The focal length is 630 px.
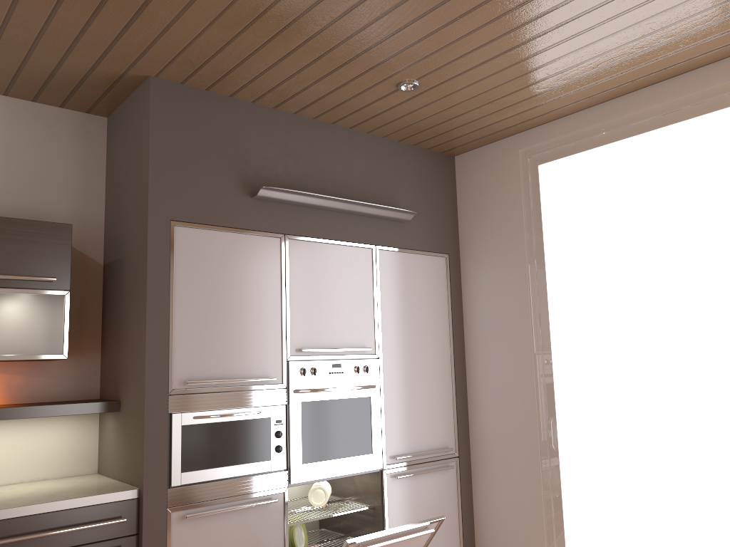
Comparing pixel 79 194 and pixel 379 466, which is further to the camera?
pixel 379 466

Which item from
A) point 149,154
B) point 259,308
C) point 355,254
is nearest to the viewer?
point 149,154

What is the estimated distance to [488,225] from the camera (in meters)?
3.84

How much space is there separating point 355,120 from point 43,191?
5.28ft

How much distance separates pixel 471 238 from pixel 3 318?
2.57 meters

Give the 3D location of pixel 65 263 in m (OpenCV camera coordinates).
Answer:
(-1.31, -0.04, 2.78)

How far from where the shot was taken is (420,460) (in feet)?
11.7

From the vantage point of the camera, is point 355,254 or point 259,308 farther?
point 355,254

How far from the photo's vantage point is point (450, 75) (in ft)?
9.60

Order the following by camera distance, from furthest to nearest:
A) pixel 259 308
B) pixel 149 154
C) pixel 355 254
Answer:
pixel 355 254
pixel 259 308
pixel 149 154

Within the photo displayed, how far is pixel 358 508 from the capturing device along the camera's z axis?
3.37 metres

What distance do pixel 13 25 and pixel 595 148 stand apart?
8.99 ft

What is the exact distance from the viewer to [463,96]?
10.4 ft

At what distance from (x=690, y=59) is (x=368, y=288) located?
1900 mm

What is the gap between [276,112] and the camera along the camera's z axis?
325cm

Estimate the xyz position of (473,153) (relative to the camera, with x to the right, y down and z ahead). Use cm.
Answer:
(68, -76, 398)

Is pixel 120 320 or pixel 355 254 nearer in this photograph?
pixel 120 320

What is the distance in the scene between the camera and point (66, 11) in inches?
91.0

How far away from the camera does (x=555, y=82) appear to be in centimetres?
304

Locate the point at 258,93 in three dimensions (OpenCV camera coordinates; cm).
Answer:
(-52, -87, 306)

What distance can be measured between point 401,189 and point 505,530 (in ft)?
6.75

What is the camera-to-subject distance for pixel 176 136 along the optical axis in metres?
2.88

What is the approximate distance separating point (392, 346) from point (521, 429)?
0.87 meters
